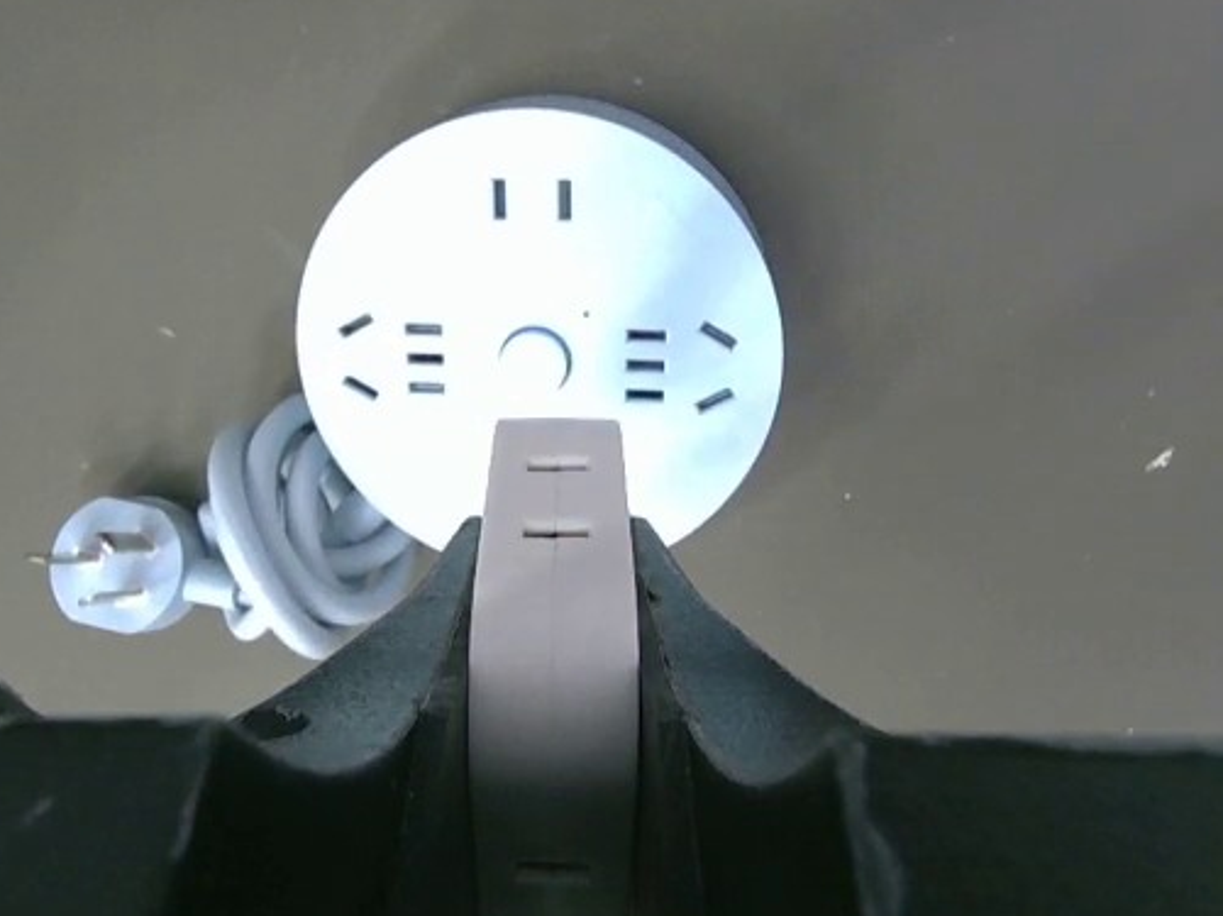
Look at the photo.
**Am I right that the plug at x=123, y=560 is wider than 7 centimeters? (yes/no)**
No.

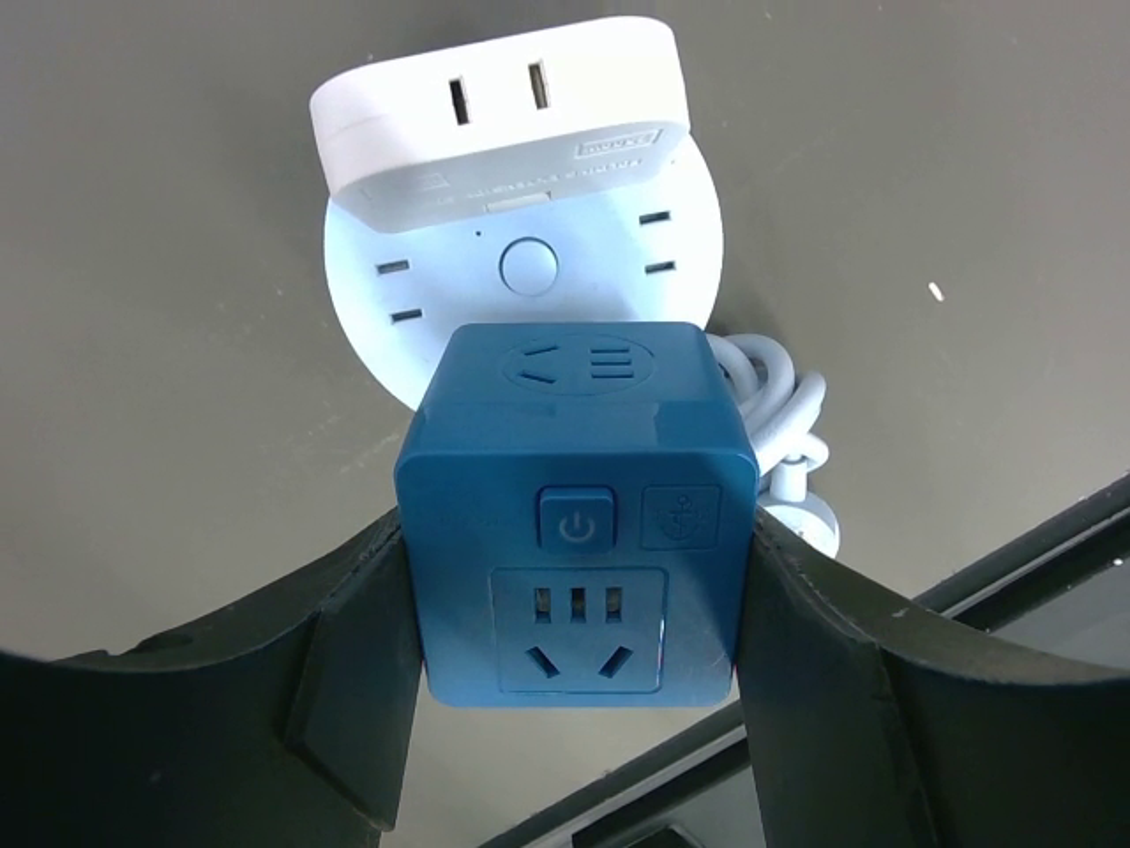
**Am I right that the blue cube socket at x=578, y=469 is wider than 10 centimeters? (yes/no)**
No.

